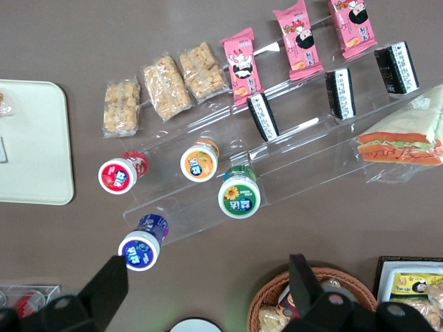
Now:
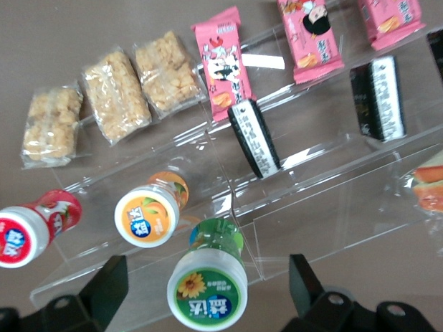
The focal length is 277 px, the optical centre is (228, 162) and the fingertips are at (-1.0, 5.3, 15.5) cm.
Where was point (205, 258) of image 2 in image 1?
[238, 179]
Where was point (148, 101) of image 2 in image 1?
[189, 91]
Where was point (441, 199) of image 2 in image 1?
[371, 153]
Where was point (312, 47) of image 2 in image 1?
[301, 57]
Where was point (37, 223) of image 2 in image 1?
[132, 167]
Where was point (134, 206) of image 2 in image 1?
[192, 156]
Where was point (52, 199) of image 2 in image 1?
[132, 156]
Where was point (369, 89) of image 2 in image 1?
[333, 87]
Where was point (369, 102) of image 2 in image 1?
[333, 95]
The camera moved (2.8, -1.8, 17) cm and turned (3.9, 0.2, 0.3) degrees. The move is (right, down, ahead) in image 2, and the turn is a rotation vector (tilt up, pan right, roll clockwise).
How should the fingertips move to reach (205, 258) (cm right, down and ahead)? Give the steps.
In image 1: (238, 179)
Lens distortion: small
Corrected for the turn = (238, 179) rotated by (-3.9, -0.2, -0.3) degrees = (237, 198)
Disparity in y = 198 - 258 = -60 px
Pixels from centre = 198 - 162 = 36 px
Depth = (focal length * move down - pixels from centre * move ahead) / disparity = (277 * (-1.8) - 36 * 17) / (-60) = (-498.6 - 612) / (-60) = -1110.6 / (-60) = 18.5 cm
Right of the camera = (x - centre x) * depth / focal length = (205 - 228) * 18.5 / 277 = -1.5 cm
Down from the camera = (y - centre y) * depth / focal length = (258 - 162) * 18.5 / 277 = 6.4 cm
From the fingertips = (right, down, depth) - fingertips = (-1.5, 6.4, 18.5) - (-1.0, 5.3, 15.5) = (-0.5, 1.1, 3.0) cm
If I closed now, would that point be between the fingertips? no
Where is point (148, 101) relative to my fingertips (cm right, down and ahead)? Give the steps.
In image 1: (189, 91)
Lens distortion: small
Corrected for the turn = (189, 91) rotated by (-3.9, -0.2, -0.3) degrees = (188, 111)
Disparity in x = 188 - 148 = 40 px
Pixels from centre = 188 - 228 = -40 px
Depth = (focal length * move right - pixels from centre * move ahead) / disparity = (277 * 2.8 - (-40) * 17) / 40 = (775.6 - (-680)) / 40 = 1455.6 / 40 = 36.4 cm
Right of the camera = (x - centre x) * depth / focal length = (148 - 228) * 36.4 / 277 = -10.5 cm
Down from the camera = (y - centre y) * depth / focal length = (101 - 162) * 36.4 / 277 = -8.0 cm
From the fingertips = (right, down, depth) - fingertips = (-10.5, -8.0, 36.4) - (-1.0, 5.3, 15.5) = (-9.5, -13.3, 20.9) cm
If I closed now, would that point be between the fingertips? no
